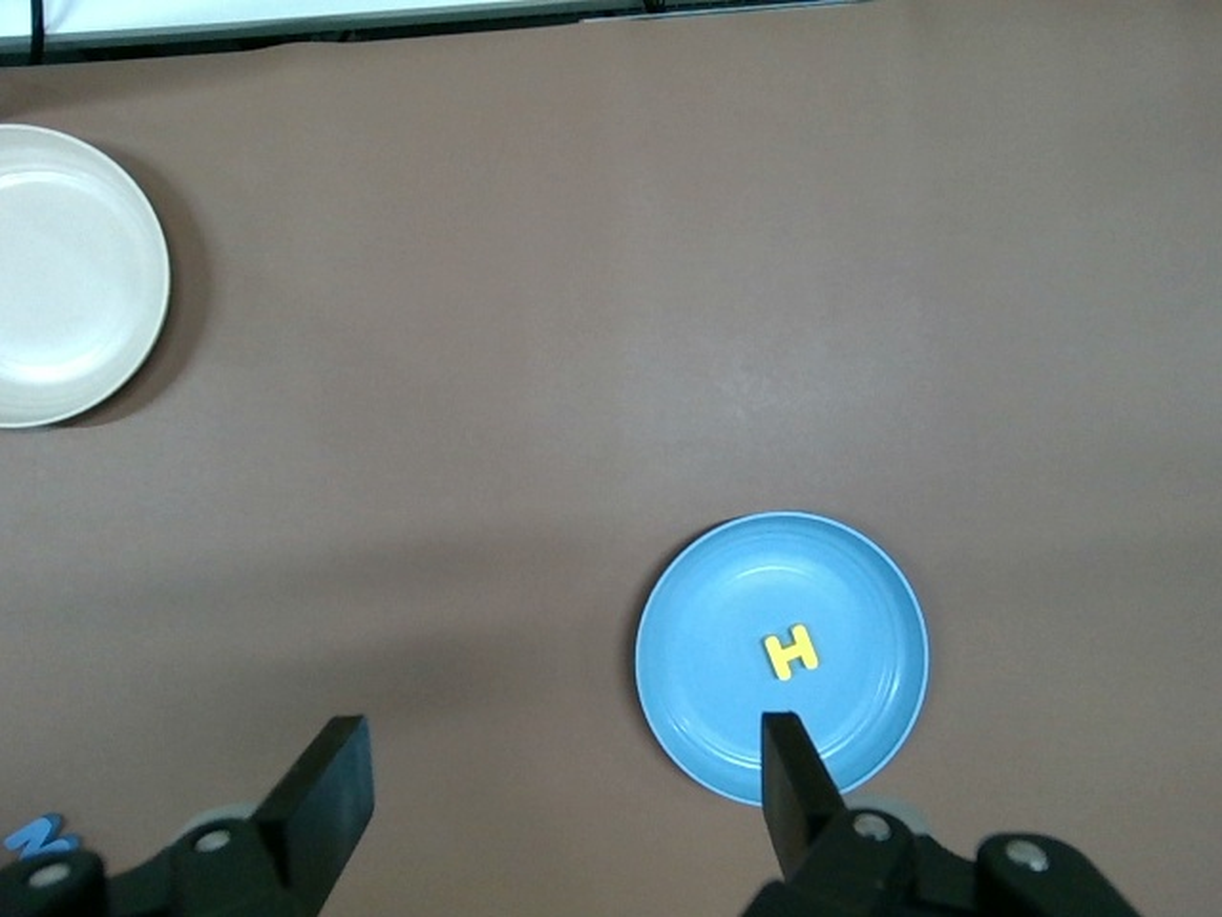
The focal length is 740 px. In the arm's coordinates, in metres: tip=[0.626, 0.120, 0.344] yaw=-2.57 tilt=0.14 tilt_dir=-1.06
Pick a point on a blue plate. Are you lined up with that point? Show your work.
Blue plate: pixel (783, 610)
Spot straight below the gripper: (591, 559)
Gap right in the picture ≈ 0.133 m
Gap up in the picture ≈ -0.037 m
Picture right, in the arm's axes = (cos(yaw), sin(yaw)) = (cos(-2.57), sin(-2.57)) = (-0.841, -0.541)
Picture up, in the arm's axes = (-sin(yaw), cos(yaw)) = (0.541, -0.841)
Move = gap right × picture right + gap up × picture up = 0.133 × (-0.841, -0.541) + (-0.037) × (0.541, -0.841) = (-0.132, -0.041) m
Goal = tip + move = (0.626, 0.120) + (-0.132, -0.041) = (0.494, 0.079) m
Distance to move = √((-0.132)² + (-0.041)²) = 0.138 m
Lined up (within 0.02 m)? 0.138 ≥ 0.02, so no
